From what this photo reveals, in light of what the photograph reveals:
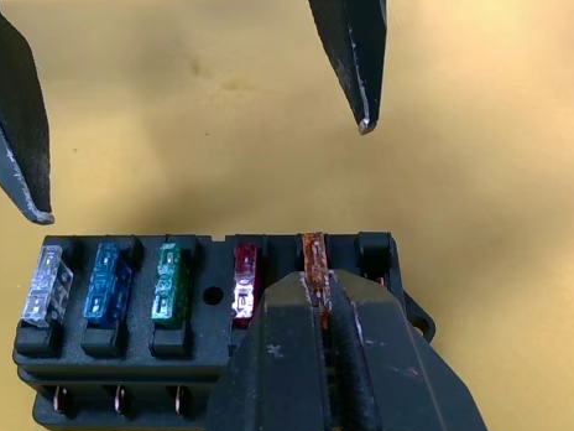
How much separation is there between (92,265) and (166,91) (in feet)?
0.314

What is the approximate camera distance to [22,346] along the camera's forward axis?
0.099 meters

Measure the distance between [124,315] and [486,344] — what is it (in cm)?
9.4

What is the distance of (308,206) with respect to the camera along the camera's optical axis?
0.157 metres

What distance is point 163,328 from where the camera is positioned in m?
0.101

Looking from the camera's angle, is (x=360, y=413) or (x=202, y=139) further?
(x=202, y=139)

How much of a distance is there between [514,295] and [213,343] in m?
0.088

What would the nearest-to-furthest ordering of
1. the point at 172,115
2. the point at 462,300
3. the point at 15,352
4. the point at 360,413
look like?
the point at 360,413
the point at 15,352
the point at 462,300
the point at 172,115

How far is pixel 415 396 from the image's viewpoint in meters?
0.062

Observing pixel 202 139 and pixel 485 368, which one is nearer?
pixel 485 368

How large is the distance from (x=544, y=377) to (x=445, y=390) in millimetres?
78

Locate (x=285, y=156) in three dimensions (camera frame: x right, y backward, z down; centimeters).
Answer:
(-0.1, -17.0, -2.0)

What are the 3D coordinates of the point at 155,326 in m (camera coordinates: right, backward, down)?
(-0.028, -0.102, 0.024)

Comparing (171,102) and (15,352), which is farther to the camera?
(171,102)

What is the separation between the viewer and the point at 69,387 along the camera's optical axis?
10.8 cm

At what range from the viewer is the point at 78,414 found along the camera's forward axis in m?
0.113

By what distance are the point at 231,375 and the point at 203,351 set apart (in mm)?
38

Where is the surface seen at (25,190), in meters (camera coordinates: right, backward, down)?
(-0.055, -0.101, -0.005)

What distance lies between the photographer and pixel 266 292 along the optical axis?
0.297 feet

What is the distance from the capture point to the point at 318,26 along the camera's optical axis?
133 millimetres

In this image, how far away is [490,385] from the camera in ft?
0.405

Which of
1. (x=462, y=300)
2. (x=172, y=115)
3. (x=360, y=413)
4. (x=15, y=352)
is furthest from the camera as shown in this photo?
(x=172, y=115)

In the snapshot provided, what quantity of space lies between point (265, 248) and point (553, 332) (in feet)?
0.271
